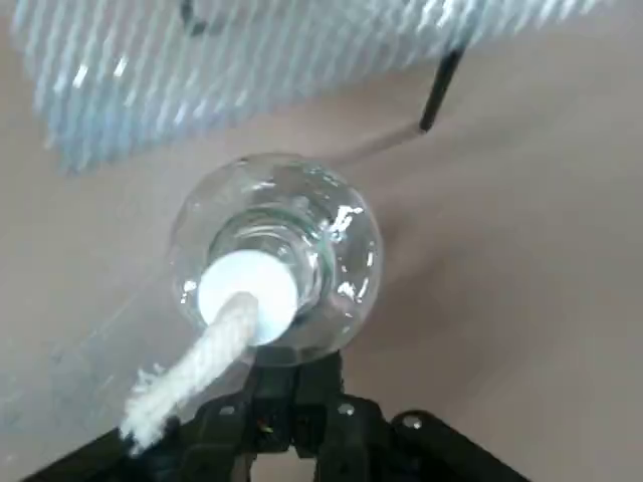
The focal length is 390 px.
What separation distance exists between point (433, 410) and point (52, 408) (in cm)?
19.0

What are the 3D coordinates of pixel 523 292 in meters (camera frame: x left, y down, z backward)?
(-0.097, 0.023, -0.189)

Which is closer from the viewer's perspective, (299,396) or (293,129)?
(299,396)

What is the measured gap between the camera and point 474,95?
18.0cm

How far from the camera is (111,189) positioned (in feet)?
0.598

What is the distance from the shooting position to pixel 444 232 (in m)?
0.186

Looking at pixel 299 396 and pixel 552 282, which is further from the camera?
pixel 552 282

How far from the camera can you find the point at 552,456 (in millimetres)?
197

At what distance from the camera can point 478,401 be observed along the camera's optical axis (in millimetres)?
194

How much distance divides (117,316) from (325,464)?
0.149 m

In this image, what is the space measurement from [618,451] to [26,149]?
326mm

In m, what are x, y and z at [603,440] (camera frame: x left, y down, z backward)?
(-0.142, 0.100, -0.197)

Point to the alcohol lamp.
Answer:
[275, 257]

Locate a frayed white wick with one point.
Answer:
(196,372)

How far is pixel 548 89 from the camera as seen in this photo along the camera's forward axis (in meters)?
0.180

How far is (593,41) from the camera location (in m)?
0.178

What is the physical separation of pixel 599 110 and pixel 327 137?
12.9 centimetres

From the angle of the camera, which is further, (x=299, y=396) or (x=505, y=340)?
(x=505, y=340)

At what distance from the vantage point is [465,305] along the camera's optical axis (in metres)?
0.189
